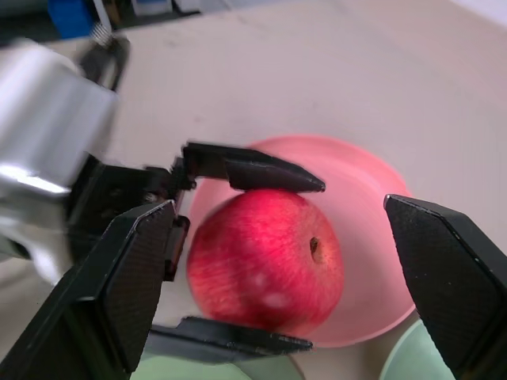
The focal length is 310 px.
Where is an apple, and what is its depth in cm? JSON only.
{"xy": [264, 267], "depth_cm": 12.8}
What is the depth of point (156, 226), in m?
0.086
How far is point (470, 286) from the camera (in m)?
0.065
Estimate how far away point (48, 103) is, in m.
0.084
